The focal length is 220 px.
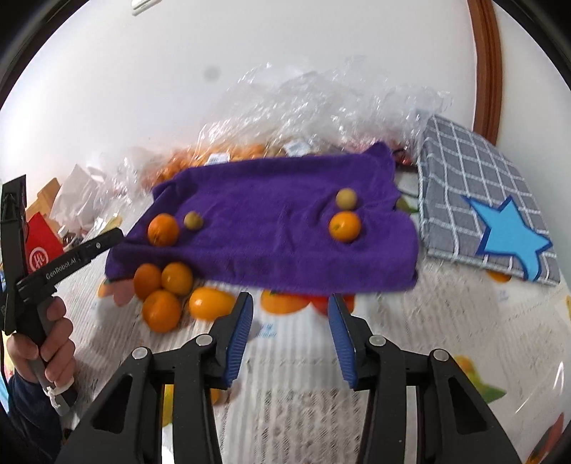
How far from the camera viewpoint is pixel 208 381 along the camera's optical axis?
0.06m

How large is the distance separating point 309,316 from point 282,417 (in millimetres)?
89

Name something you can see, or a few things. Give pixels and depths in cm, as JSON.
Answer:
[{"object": "large orange", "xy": [163, 229], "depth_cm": 24.0}, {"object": "bench", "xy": [446, 321], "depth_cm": 15.0}, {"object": "grey checked cloth", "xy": [475, 200], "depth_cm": 22.4}, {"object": "purple towel", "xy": [278, 221], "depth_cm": 26.0}, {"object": "small orange", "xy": [344, 226], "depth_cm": 21.4}, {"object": "small yellow-green fruit", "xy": [193, 220], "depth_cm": 26.8}]

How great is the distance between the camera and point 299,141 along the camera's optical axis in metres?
0.36

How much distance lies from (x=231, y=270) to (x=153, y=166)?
14.60 inches

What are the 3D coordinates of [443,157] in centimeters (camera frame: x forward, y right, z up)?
(26.2, 23.7, 13.1)

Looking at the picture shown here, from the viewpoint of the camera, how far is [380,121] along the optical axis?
0.980ft

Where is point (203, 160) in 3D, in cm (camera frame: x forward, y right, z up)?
(41.6, -18.2, 17.3)

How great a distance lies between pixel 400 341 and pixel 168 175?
497 millimetres

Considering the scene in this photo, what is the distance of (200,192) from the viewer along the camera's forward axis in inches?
14.24

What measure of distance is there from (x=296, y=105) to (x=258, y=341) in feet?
1.33

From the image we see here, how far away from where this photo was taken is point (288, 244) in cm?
23.4

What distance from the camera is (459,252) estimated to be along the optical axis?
0.580 feet

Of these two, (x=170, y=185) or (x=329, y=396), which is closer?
(x=329, y=396)

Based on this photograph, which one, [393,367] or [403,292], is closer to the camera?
[393,367]

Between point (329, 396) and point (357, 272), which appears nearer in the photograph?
point (329, 396)

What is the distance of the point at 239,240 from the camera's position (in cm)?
25.4

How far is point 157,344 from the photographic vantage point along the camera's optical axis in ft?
0.55
